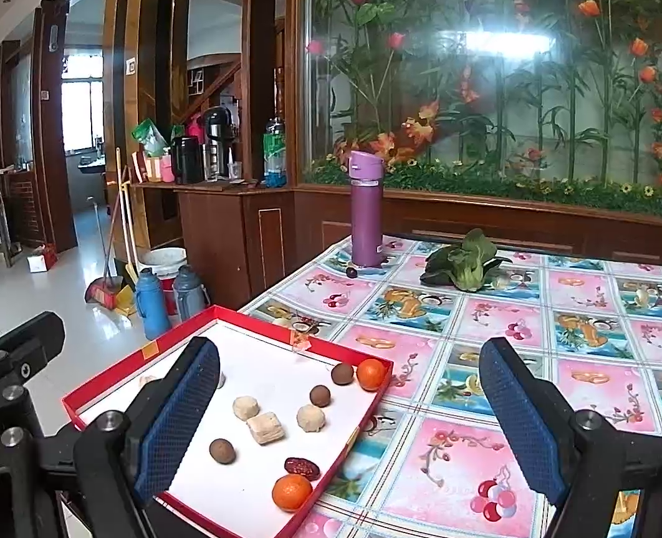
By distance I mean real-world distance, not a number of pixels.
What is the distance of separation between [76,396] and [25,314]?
7.827ft

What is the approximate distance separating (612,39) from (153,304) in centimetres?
238.5

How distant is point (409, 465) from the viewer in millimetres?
310

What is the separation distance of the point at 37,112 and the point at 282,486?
12.766 ft

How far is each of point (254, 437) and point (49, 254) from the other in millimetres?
3421

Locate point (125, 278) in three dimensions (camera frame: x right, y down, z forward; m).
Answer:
(-1.337, 0.087, 2.252)

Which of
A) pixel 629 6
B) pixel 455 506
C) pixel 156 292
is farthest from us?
pixel 156 292

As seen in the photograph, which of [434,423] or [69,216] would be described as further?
[69,216]

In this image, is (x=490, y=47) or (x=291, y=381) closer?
(x=291, y=381)

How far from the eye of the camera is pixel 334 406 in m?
0.385

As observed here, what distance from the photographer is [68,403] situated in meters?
0.316

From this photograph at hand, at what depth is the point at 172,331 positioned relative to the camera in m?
0.454

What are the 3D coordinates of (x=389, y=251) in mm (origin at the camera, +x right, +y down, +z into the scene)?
(128, -38, 833)

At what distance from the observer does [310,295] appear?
640mm

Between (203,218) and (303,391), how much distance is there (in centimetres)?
155.5

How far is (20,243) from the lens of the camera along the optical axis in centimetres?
320.4

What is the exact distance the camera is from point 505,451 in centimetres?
30.9

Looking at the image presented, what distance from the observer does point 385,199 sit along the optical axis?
1.543 m

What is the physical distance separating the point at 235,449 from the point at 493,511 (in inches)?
9.07

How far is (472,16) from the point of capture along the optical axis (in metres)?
1.216

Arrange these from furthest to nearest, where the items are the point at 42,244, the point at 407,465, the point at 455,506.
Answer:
the point at 42,244, the point at 407,465, the point at 455,506

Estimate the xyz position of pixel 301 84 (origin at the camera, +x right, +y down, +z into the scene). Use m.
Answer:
(-0.140, -0.823, 1.582)

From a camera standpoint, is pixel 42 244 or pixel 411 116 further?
pixel 42 244
